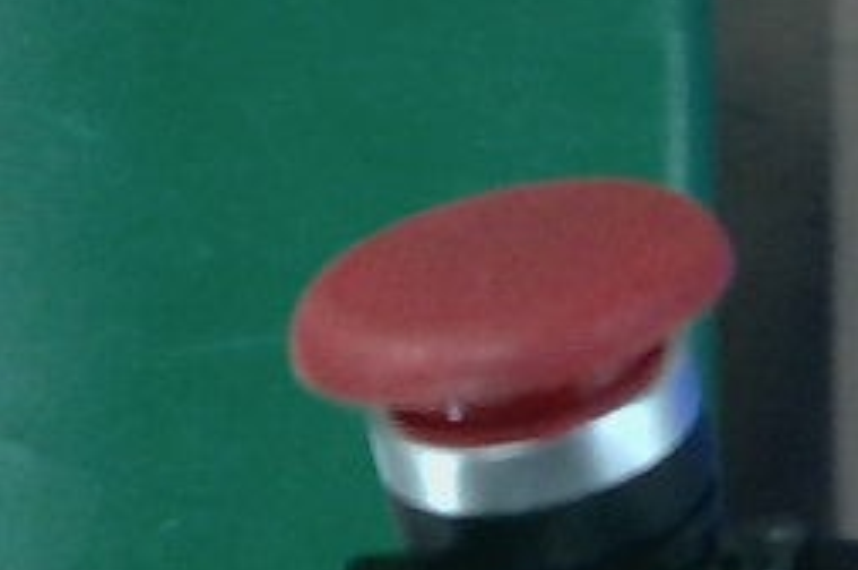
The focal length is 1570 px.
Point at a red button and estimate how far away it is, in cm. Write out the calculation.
Pixel: (503, 317)
Edge pixels: (296, 370), (730, 262)
Size in pixels = √((730 - 296)² + (370 - 262)²) = 447 px
True size ≈ 4.3 cm
Depth = focal length · true size / size in pixels = 1570 · 4.3 / 447 = 15.1 cm
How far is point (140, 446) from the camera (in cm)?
27.9
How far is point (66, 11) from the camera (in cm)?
27.1
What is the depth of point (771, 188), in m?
0.35
